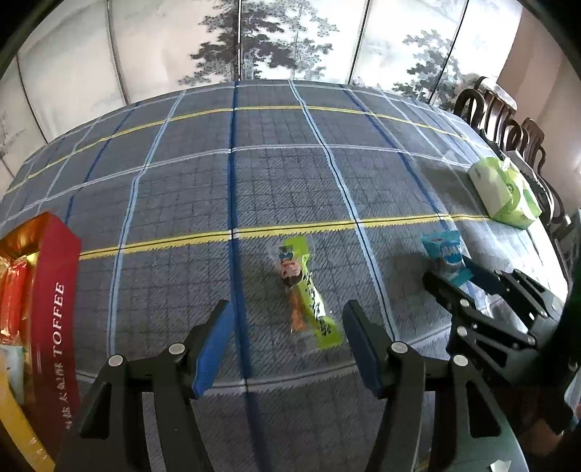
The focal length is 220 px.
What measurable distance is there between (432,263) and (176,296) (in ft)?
0.691

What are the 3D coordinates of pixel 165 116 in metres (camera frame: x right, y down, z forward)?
(-0.194, -0.203, 0.264)

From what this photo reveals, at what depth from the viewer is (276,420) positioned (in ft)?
0.350

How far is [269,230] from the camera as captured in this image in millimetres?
174

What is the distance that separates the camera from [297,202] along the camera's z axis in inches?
7.50

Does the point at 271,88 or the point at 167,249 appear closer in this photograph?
the point at 167,249

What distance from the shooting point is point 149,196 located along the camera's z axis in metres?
0.182

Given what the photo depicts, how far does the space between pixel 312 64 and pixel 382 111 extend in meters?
0.617

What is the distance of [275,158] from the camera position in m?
0.219

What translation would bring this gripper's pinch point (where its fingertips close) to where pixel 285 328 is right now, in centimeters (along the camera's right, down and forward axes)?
(-0.3, 1.8, 0.7)

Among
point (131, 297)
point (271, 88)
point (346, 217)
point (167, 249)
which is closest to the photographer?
point (131, 297)

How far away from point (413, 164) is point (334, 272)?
0.199 m

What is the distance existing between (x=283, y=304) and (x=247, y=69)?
870mm

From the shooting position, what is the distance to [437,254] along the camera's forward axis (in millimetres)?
159

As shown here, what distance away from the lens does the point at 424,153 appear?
0.267 m

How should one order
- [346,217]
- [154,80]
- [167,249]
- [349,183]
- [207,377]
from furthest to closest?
[154,80], [349,183], [346,217], [167,249], [207,377]

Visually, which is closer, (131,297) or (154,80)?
(131,297)

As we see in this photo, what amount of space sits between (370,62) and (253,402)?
115.2 cm

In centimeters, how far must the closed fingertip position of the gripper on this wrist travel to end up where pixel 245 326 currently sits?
3.3

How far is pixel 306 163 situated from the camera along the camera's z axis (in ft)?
0.716

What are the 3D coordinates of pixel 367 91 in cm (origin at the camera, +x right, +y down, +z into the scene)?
(16.7, -33.3, 37.4)

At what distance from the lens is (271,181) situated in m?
0.201

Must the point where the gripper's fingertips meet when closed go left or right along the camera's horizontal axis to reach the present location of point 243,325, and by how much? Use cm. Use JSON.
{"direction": "left", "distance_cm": 3.0}

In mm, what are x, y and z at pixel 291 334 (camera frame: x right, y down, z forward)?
(1, 56, 136)

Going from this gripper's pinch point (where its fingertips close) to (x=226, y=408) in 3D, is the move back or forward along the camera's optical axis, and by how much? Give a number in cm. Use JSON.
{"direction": "back", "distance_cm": 2.3}

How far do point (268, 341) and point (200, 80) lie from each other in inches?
36.05

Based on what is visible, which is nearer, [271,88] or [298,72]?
[271,88]
